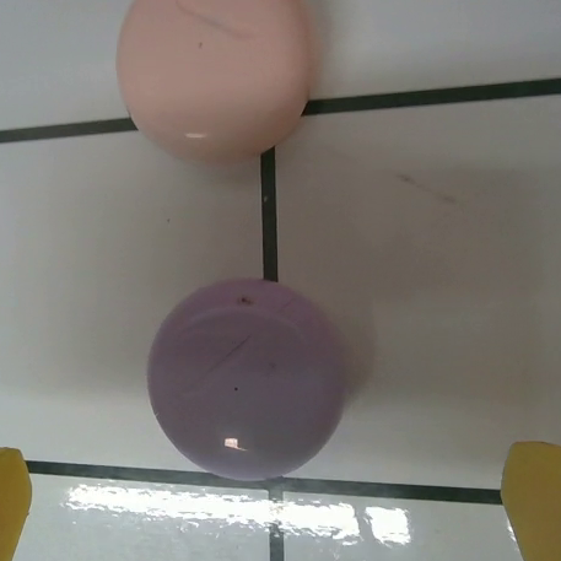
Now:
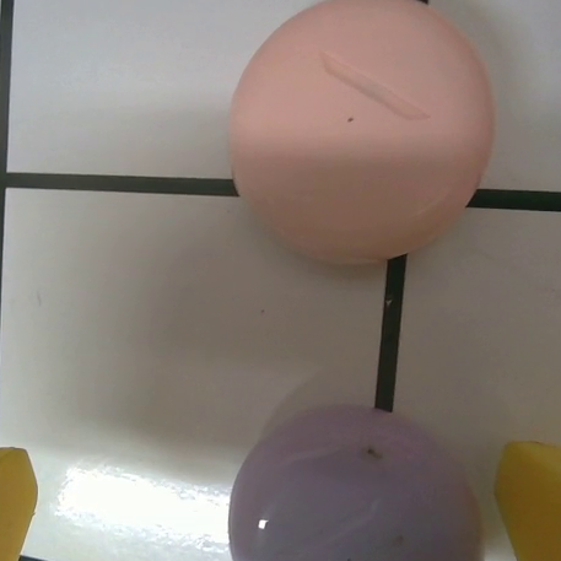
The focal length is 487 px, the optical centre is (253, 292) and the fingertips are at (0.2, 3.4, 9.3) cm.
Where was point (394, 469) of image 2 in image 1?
[262, 310]
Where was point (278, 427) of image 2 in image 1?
[179, 303]
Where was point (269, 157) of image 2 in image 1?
[147, 84]
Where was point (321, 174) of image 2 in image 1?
[186, 91]
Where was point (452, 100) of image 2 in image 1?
[272, 19]
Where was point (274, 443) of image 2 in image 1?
[174, 315]
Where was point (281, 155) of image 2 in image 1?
[156, 81]
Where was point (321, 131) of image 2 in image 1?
[181, 58]
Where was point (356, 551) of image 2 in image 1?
[240, 381]
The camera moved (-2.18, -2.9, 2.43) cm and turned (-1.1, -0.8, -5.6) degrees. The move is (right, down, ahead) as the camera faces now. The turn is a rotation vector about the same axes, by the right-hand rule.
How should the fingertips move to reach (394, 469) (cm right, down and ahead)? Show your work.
Same point in image 1: (262, 310)
Lens distortion: small
Corrected for the turn = (262, 310) rotated by (1.1, 0.8, 5.6) degrees = (267, 302)
Parallax in y = 302 - 469 = -167 px
Pixels from centre = 302 - 292 = 10 px
Depth = (focal length × move down - pixels from centre × move ahead) / parallax = (487 × (-2.9) - 10 × 2.43) / (-167) = (-1412.3 - 24.3) / (-167) = -1436.6 / (-167) = 8.6 cm
Right of the camera = (x - centre x) × depth / focal length = (394 - 253) × 8.6 / 487 = 2.5 cm
Down from the camera = (y - centre y) × depth / focal length = (469 - 292) × 8.6 / 487 = 3.1 cm
From the fingertips = (right, down, depth) - fingertips = (2.5, 3.1, 8.6) - (0.2, 3.4, 9.3) = (2.3, -0.3, -0.7) cm
Would closing now pinch that exact spot? maybe
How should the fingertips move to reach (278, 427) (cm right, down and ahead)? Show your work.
Same point in image 1: (179, 303)
Lens distortion: small
Corrected for the turn = (179, 303) rotated by (1.1, 0.8, 5.6) degrees = (186, 287)
Parallax in y = 287 - 427 = -140 px
Pixels from centre = 287 - 292 = -5 px
Depth = (focal length × move down - pixels from centre × move ahead) / parallax = (487 × (-2.9) - (-5) × 2.43) / (-140) = (-1412.3 - (-12.15)) / (-140) = -1400.15 / (-140) = 10.0 cm
Right of the camera = (x - centre x) × depth / focal length = (278 - 253) × 10.0 / 487 = 0.5 cm
Down from the camera = (y - centre y) × depth / focal length = (427 - 292) × 10.0 / 487 = 2.8 cm
From the fingertips = (right, down, depth) - fingertips = (0.5, 2.8, 10.0) - (0.2, 3.4, 9.3) = (0.3, -0.6, 0.7) cm
Would closing now pinch that exact spot? maybe
